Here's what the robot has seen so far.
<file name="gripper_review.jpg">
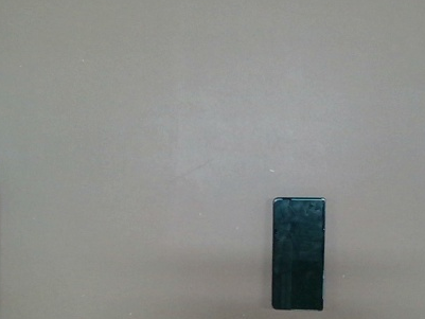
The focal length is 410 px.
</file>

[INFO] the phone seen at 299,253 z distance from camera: 571 millimeters
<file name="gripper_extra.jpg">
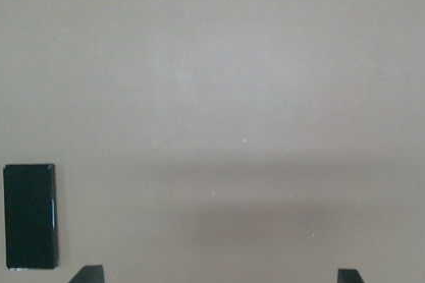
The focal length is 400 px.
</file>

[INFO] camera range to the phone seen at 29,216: 579 millimeters
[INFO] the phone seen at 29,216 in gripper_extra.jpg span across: 77 millimeters
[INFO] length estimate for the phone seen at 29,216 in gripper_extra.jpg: 158 millimeters
